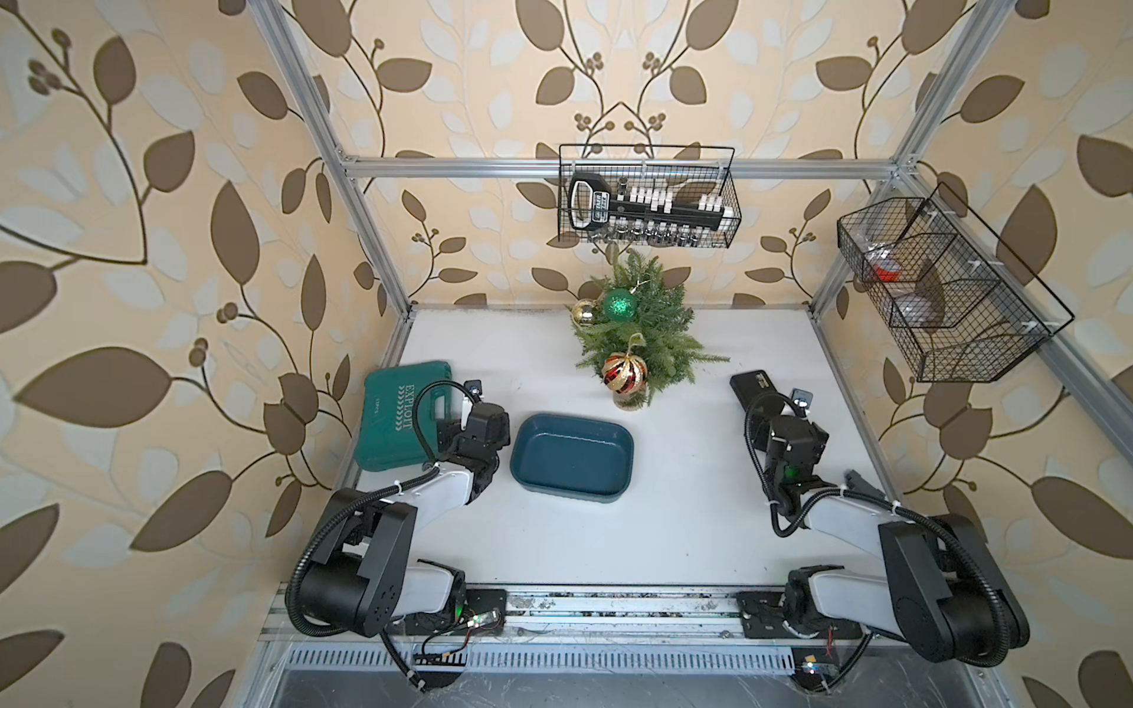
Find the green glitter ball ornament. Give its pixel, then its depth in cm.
(621, 305), 71.8 cm
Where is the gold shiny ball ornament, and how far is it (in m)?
(585, 312), 0.798 m
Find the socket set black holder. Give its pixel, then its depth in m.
(591, 205), 0.868 m
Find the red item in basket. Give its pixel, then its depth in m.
(886, 270), 0.827 m
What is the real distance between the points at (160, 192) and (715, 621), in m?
1.050
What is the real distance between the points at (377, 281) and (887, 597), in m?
1.204
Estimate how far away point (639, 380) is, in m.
0.718
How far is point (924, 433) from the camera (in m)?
0.889
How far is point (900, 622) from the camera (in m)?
0.459
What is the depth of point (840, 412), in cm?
102.9
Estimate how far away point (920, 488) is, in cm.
89.5
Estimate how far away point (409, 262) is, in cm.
116.2
